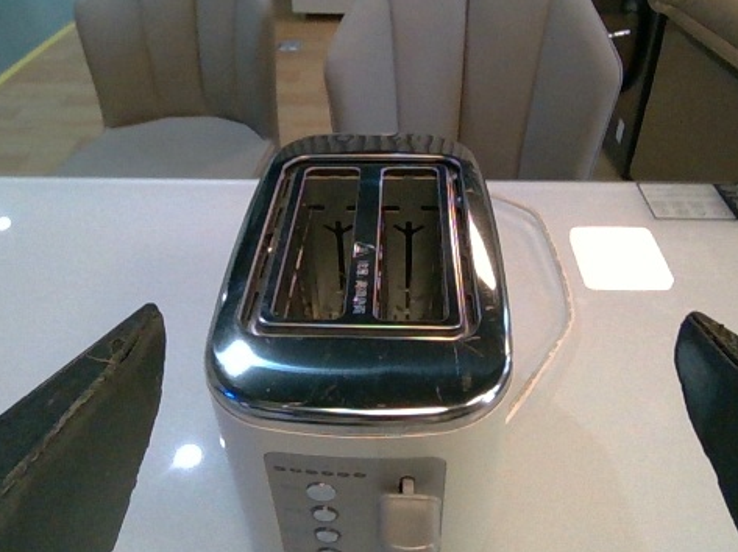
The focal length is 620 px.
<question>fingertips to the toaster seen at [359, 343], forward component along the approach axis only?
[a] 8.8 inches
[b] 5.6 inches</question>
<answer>b</answer>
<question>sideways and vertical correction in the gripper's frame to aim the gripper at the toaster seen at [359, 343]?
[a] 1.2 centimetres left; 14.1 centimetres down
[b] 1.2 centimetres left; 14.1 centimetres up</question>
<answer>a</answer>
